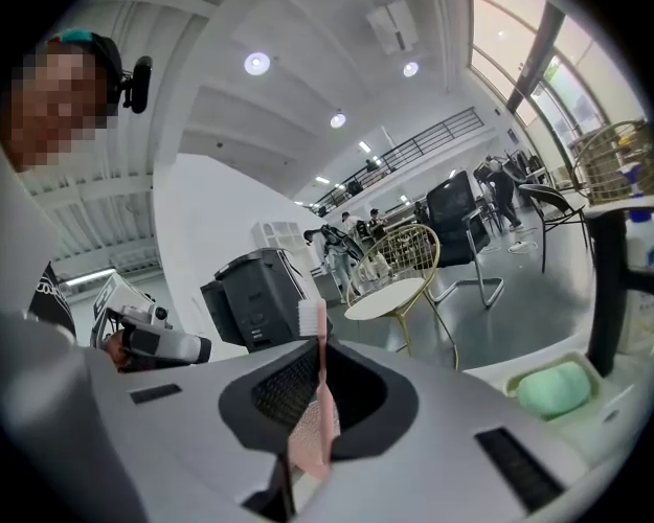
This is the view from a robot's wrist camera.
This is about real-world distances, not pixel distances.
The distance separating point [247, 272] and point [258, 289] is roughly 0.159m.
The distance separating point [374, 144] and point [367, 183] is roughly 1.614m.
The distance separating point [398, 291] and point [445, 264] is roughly 0.527m.
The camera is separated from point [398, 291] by 0.675m.
